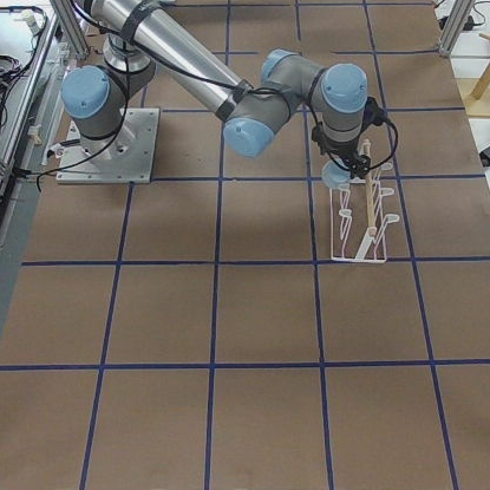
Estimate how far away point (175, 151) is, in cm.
122.6
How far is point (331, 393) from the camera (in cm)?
91.3
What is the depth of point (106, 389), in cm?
92.4
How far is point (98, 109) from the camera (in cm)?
103.8
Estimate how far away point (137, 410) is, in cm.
90.5
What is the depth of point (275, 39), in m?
1.446
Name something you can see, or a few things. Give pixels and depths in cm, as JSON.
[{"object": "wooden mug tree stand", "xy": [487, 95], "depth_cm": 140.1}]
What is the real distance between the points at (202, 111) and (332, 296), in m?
0.660
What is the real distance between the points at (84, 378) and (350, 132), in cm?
75.4
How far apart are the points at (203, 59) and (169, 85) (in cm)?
68.4
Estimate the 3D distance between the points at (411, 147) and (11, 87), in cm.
200.2
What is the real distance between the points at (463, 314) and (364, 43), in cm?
90.8
